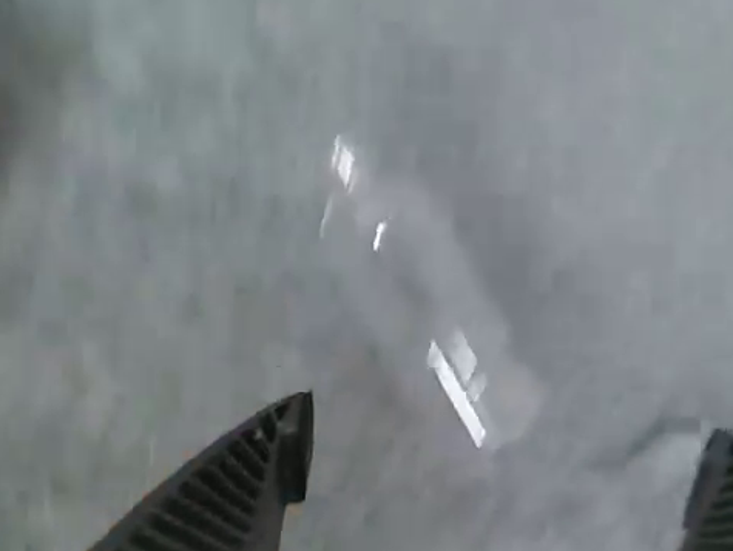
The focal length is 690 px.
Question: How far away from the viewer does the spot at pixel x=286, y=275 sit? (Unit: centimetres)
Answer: About 25.0 centimetres

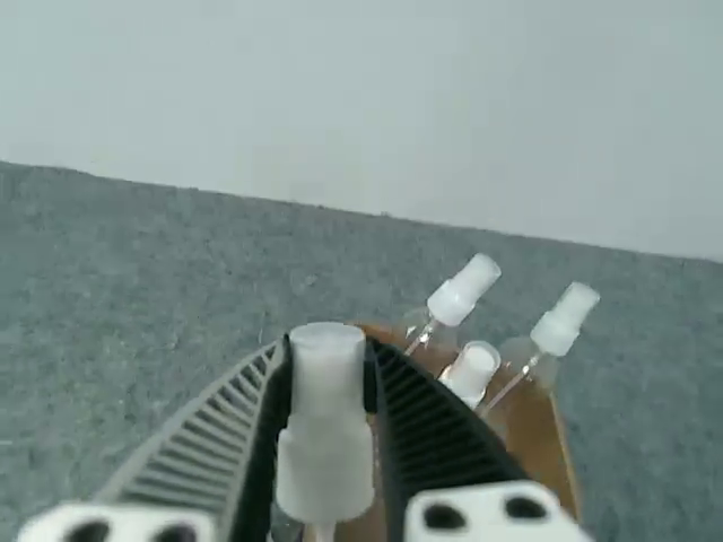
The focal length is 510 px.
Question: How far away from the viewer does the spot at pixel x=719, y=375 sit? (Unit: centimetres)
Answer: About 54.9 centimetres

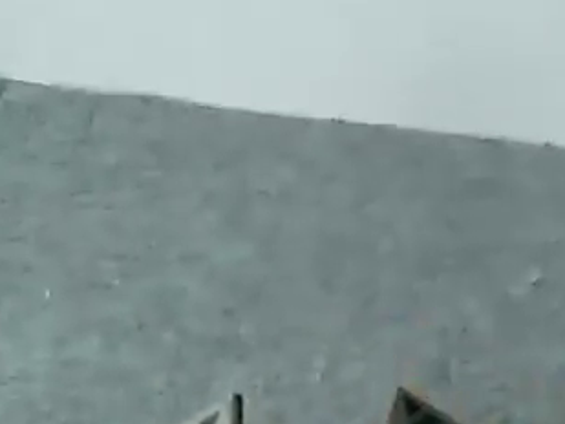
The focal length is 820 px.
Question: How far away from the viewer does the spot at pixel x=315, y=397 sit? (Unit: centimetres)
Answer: About 32.2 centimetres

